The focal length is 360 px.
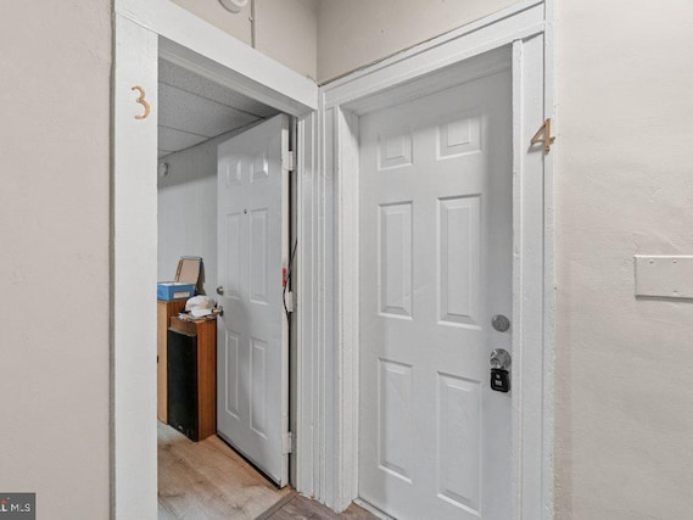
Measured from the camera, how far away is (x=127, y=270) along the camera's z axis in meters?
1.01

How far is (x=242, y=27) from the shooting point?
4.44 ft

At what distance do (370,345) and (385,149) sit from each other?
35.8 inches

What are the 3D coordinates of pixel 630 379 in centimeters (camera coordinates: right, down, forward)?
(79, 33, 101)

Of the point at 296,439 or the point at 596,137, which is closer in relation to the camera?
the point at 596,137

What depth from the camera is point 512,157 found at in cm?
128

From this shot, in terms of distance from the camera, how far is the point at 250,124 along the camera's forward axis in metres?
2.39

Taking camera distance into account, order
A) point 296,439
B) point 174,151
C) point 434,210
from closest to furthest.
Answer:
point 434,210 < point 296,439 < point 174,151

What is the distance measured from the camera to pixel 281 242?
1.81 metres

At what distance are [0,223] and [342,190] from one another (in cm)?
116

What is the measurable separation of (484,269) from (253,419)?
1506 millimetres

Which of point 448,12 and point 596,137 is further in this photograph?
point 448,12

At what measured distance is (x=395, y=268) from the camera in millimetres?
1600

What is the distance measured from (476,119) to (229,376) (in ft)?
6.44

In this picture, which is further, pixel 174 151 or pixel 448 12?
pixel 174 151

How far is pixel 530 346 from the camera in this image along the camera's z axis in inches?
45.3

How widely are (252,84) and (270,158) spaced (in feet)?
1.65

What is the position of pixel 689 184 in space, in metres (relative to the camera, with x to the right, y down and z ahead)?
(0.88, -0.19, 0.93)

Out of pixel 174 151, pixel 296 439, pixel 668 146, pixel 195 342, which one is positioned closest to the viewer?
pixel 668 146

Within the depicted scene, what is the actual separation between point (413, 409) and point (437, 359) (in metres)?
0.26

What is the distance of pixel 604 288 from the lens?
1.05 metres

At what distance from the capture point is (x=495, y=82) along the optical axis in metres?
1.33

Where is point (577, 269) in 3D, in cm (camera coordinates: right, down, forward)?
(69, 3, 108)
